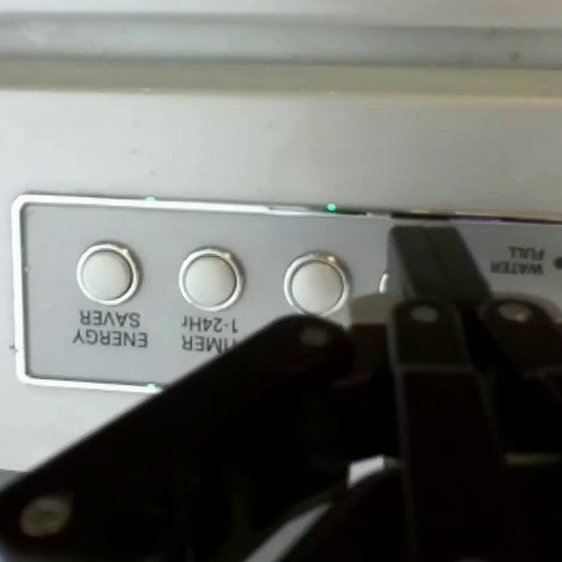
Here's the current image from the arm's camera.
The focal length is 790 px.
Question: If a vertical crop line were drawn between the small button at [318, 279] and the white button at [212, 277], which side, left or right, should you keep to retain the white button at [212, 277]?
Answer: Left.

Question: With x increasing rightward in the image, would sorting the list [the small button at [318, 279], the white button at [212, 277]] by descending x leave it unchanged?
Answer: Yes.

